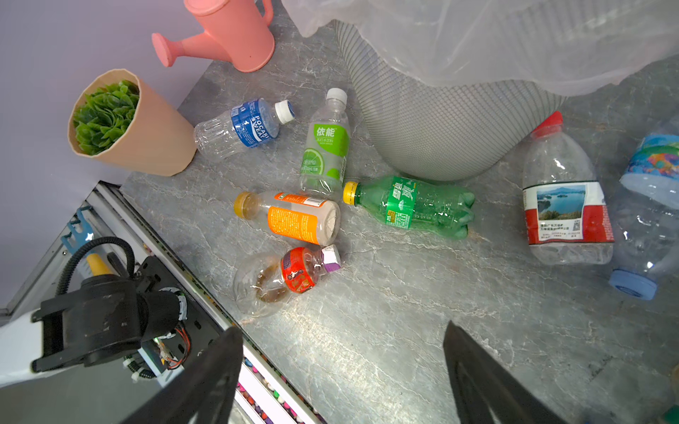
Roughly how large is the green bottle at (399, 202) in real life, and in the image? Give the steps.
Physical size ≈ 15.8 cm
Endpoints: (343, 193), (473, 215)
Size in pixels = √((473 - 343)² + (215 - 193)²) = 132 px
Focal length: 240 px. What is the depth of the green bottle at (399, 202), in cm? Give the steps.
Depth = focal length · physical size / size in pixels = 240 · 15.8 / 132 = 28.7 cm
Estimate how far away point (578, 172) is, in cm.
26.3
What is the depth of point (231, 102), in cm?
45.9
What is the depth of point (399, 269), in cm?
32.6
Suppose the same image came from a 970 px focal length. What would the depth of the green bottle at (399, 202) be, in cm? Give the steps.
Depth = focal length · physical size / size in pixels = 970 · 15.8 / 132 = 116.1 cm
